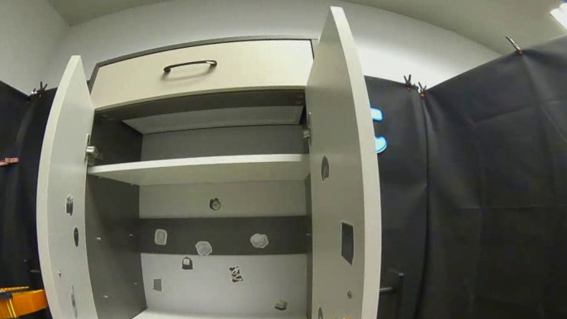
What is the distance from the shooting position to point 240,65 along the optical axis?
48.5 cm

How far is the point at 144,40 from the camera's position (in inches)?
42.92

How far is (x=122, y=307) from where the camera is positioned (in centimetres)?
46.4

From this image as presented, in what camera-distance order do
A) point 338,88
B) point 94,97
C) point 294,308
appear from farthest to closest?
1. point 294,308
2. point 94,97
3. point 338,88

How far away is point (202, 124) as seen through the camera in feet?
2.209

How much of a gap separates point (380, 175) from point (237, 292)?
67.3 cm

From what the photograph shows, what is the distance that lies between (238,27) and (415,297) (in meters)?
1.575

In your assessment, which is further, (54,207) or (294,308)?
(294,308)

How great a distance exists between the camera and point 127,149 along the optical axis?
605 mm

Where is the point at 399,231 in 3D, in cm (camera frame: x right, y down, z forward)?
(44.2, 28.9, 89.3)

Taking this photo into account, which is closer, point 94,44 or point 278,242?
point 278,242

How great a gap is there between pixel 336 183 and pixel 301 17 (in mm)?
1288

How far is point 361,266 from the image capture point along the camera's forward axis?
0.602 ft

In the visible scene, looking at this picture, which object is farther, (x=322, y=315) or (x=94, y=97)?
(x=94, y=97)

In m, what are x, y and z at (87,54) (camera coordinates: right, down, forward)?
(-1.020, -0.722, 1.040)

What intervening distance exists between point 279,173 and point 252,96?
0.201 m

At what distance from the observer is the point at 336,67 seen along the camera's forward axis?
25.4 centimetres

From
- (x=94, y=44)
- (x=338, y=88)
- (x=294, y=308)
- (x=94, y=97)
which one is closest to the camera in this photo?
(x=338, y=88)

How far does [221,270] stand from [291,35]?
2.234 ft

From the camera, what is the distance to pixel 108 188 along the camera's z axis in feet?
1.672

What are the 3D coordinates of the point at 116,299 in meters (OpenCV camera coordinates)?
(-0.398, 0.357, 0.448)

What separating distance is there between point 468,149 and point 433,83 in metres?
0.542

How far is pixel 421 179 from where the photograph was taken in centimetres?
95.4
